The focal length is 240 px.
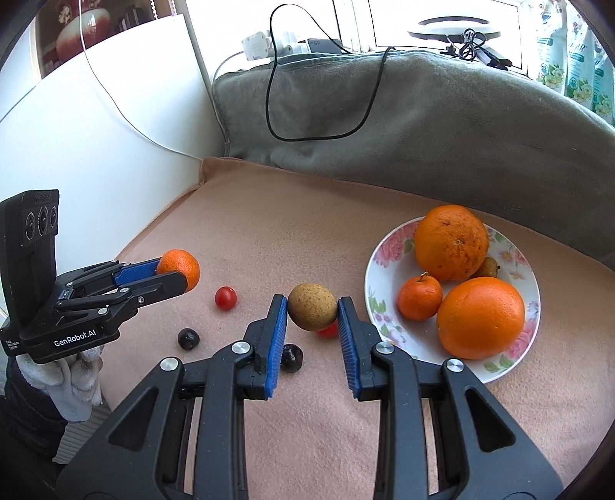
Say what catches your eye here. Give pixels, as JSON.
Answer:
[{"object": "black cable", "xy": [321, 138]}]

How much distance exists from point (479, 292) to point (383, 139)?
195mm

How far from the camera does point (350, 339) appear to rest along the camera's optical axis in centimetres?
8.8

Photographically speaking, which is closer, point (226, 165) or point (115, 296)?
point (115, 296)

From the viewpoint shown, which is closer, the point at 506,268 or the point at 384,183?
the point at 506,268

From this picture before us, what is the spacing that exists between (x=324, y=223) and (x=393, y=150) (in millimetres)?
125

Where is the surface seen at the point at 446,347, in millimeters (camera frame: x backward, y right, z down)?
(-145, 104, 79)

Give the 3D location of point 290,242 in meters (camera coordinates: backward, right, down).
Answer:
(-0.293, -0.024, -0.001)

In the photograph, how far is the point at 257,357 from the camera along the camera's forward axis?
0.07m

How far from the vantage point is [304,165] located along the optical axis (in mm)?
356

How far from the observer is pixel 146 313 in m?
0.25

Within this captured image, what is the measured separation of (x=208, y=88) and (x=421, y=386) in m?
0.55

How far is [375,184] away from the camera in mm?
308

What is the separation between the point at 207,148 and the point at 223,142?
41 millimetres

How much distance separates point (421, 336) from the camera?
172 mm

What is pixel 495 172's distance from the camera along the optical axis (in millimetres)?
192

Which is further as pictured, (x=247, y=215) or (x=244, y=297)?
(x=247, y=215)

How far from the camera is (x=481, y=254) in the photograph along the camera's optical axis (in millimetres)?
170
